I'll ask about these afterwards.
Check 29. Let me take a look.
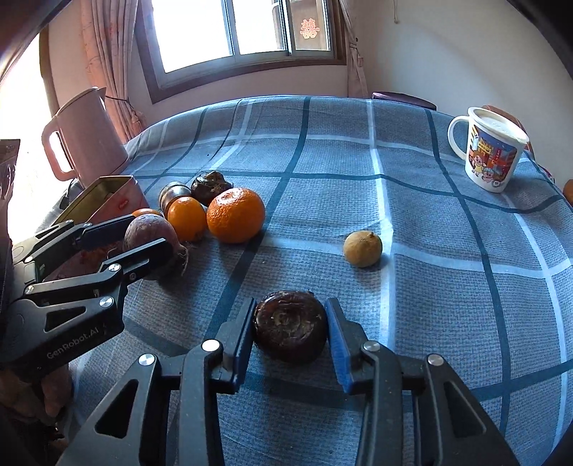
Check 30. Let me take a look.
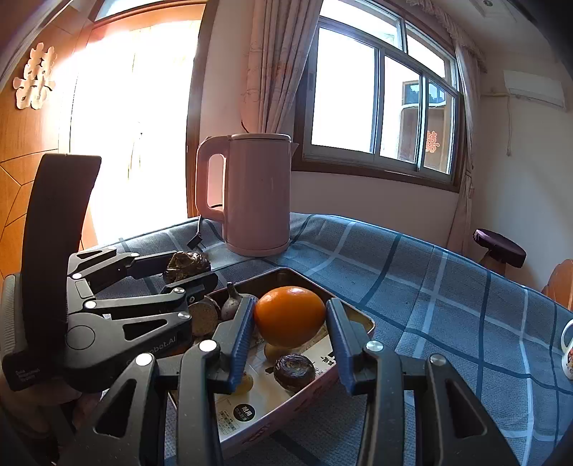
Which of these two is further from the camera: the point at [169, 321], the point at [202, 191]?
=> point at [202, 191]
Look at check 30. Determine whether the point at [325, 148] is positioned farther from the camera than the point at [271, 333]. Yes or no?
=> yes
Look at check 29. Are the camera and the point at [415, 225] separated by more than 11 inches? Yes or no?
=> no
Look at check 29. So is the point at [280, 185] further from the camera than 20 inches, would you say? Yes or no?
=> no
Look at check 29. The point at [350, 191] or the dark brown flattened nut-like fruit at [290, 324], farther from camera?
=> point at [350, 191]
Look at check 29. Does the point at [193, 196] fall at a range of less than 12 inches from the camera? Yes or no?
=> yes
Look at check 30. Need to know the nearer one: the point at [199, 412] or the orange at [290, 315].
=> point at [199, 412]
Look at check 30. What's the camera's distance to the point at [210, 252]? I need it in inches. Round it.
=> 17
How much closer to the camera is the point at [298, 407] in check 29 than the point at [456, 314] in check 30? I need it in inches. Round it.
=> 7
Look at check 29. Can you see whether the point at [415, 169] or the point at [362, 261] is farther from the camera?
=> point at [415, 169]
